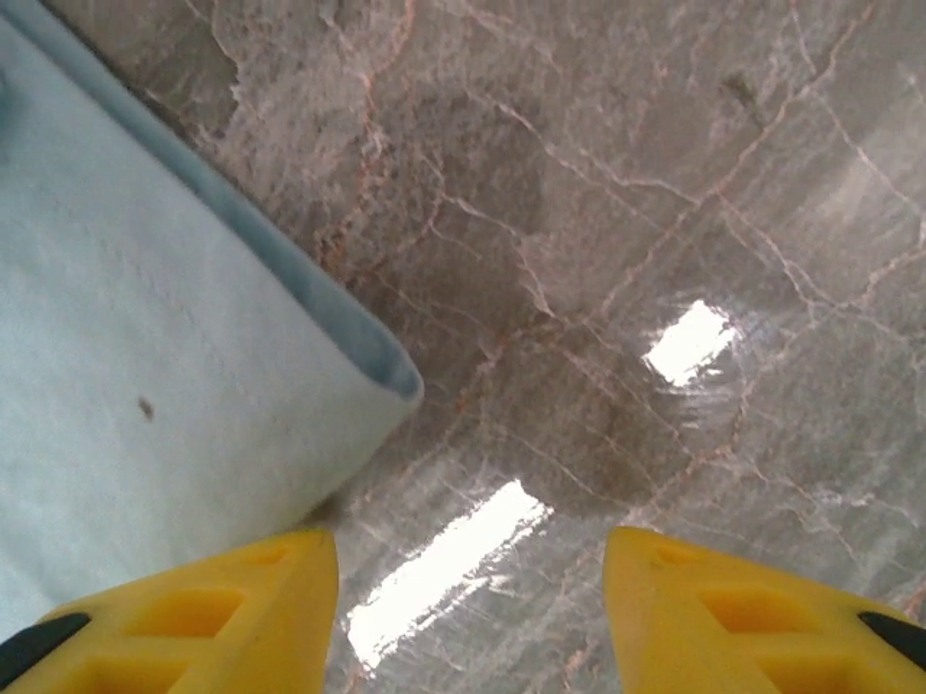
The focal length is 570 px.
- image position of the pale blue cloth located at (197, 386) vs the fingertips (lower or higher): Higher
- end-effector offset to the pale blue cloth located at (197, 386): Left by 4.4 cm / up by 2.7 cm / forward by 0.9 cm
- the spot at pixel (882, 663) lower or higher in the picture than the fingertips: Lower
